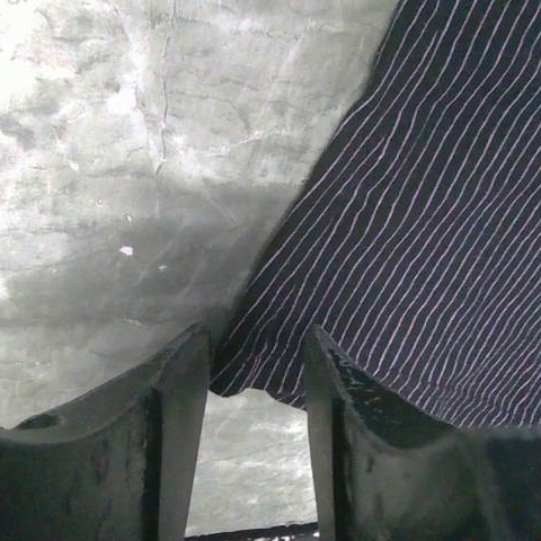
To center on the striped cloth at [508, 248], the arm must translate right.
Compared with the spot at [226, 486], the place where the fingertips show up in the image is higher.
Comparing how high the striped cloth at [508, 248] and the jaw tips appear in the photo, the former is higher.
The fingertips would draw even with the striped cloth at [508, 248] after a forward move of 4 centimeters.
